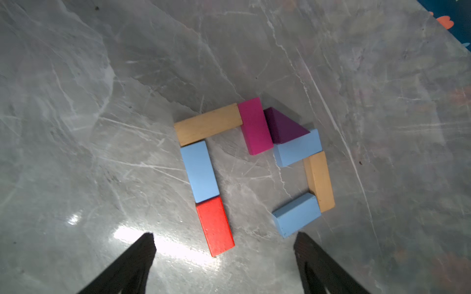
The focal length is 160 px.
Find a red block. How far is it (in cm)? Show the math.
Pixel: (214, 225)
Edges: (207, 199), (223, 252)
Size in the image = sqrt((223 - 207)^2 + (252 - 199)^2) = 55 px
Physical size: about 6.1 cm
Depth = focal length * physical size / size in the image = 160 * 6.1 / 55 = 17.7 cm
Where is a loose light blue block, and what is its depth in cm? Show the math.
Pixel: (297, 214)
Edges: (276, 226), (317, 201)
Size in the image = sqrt((317 - 276)^2 + (226 - 201)^2) = 48 px
Physical size: about 6.5 cm
Depth = focal length * physical size / size in the image = 160 * 6.5 / 48 = 21.7 cm
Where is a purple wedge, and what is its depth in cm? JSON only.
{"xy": [283, 127], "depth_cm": 19.0}
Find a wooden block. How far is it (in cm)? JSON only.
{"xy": [209, 124], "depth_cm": 18.6}
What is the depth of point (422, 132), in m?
0.279
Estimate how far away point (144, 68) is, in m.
0.182
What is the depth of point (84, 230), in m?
0.175
